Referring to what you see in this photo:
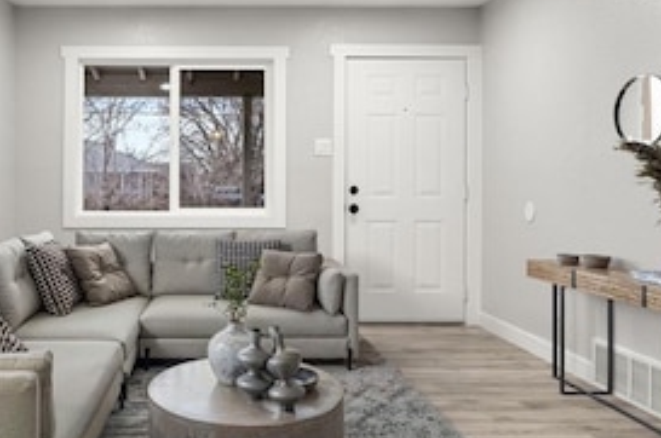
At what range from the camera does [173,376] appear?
2.51 meters

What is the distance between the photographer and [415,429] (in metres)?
2.99

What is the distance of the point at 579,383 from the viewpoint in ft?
12.7

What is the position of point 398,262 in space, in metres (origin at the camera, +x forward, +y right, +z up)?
(5.26, 0.49, -0.34)

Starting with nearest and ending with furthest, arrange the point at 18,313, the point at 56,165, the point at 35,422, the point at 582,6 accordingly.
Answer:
the point at 35,422, the point at 18,313, the point at 582,6, the point at 56,165

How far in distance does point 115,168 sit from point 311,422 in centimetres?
342

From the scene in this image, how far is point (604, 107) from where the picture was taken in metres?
3.72

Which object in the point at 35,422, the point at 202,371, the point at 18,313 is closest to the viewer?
the point at 35,422

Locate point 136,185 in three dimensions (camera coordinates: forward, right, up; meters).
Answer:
(4.96, -1.61, 0.28)

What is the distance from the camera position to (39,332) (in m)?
3.04

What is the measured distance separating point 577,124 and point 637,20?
2.27ft

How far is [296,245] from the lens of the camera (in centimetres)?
448

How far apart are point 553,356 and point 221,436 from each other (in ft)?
8.40

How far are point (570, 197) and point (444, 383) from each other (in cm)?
134

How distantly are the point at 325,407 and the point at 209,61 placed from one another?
11.1 ft

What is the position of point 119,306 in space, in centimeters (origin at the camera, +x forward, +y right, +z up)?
(380, -133, -54)

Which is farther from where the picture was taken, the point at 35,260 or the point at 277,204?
the point at 277,204

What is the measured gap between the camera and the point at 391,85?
5.17 m

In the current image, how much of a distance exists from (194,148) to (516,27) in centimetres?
256

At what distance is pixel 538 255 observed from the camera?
4.42 meters

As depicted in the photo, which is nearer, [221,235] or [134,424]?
[134,424]

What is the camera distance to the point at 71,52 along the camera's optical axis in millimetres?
4678

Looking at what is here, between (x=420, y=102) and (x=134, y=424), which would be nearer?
(x=134, y=424)
